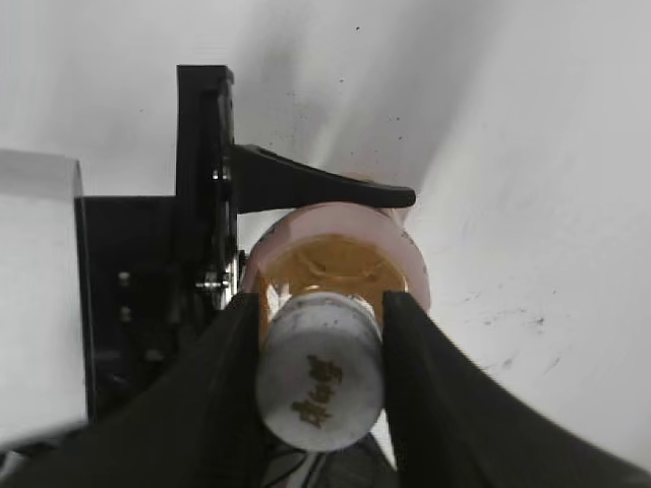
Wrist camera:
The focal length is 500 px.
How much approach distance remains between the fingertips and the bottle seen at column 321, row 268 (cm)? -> about 3.0 cm
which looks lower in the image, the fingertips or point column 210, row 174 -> the fingertips
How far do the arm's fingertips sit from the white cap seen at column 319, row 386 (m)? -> about 0.017 m
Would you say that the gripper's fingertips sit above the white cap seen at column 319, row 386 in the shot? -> yes
